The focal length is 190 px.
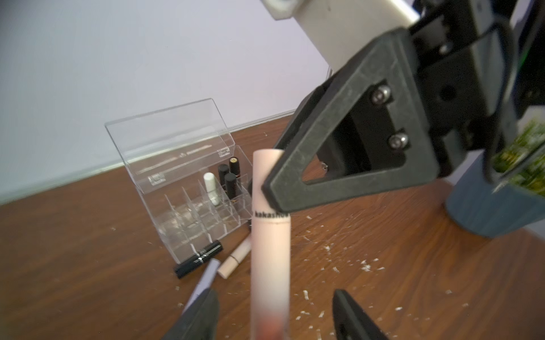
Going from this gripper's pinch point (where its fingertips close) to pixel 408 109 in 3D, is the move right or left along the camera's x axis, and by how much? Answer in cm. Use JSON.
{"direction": "right", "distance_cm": 5.5}

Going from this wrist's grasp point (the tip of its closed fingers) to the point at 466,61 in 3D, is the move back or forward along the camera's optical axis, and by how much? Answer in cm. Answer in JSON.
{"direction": "back", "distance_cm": 2.7}

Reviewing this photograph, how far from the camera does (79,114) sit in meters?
0.39

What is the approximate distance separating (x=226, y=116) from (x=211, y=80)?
10.6 centimetres

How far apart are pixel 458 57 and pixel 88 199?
1.796 feet

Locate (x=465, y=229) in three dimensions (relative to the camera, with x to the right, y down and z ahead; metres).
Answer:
(0.397, 0.086, 0.394)

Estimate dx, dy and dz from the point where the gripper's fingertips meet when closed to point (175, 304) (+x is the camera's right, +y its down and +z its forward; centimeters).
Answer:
(-14.0, 11.0, 17.9)

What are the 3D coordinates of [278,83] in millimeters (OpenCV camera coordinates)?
(20, -304, 615)

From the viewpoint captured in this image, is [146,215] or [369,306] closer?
[369,306]

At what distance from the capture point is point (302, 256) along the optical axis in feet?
1.09

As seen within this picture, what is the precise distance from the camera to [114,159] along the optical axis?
469 mm

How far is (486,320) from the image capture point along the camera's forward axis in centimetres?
29.1

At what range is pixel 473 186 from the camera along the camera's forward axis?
358 millimetres

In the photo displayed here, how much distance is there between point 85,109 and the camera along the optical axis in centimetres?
39.1

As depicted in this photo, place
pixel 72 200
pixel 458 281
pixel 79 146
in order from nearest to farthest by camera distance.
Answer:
pixel 458 281 → pixel 72 200 → pixel 79 146

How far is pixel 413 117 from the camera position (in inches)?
3.06

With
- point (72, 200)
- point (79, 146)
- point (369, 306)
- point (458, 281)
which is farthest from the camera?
point (79, 146)

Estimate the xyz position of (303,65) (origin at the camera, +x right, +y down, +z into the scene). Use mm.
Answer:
(99, -364, 622)

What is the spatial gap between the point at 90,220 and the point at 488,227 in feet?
2.45

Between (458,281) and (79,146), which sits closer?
(458,281)

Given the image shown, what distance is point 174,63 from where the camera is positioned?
0.43 meters

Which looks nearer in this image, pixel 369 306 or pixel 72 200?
pixel 369 306

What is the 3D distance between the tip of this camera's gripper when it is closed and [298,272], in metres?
0.24

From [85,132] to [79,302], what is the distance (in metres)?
0.33

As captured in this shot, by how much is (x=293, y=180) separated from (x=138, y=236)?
374mm

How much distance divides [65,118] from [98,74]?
4.23 inches

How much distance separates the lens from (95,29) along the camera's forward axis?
33.6 cm
